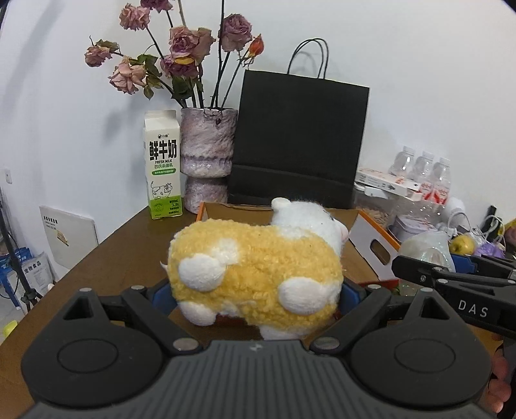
Image-space vertical direction needed to move the plush toy onto the black paper bag at column 300, row 128: up or down?
up
For a robot that picked up the milk carton at column 162, row 127, which way would it carry it to reach the black paper bag at column 300, row 128, left or right in the frame?
right
The mottled purple vase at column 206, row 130 is the target. Which way does the black paper bag at column 300, row 128 have to move in the image to reach it, right or left?
left
Is the mottled purple vase less than 5.4cm wide from edge to edge? Reply YES or NO.
NO
Moving the plush toy horizontally to reach the milk carton at column 162, row 127: right or left?
left
Depth from the camera, the mottled purple vase as reference: is the plush toy farther or closer?
closer
Thinking about the milk carton at column 162, row 127, would the plush toy need to go farther away from the camera or closer to the camera to end up in the same spot?
farther
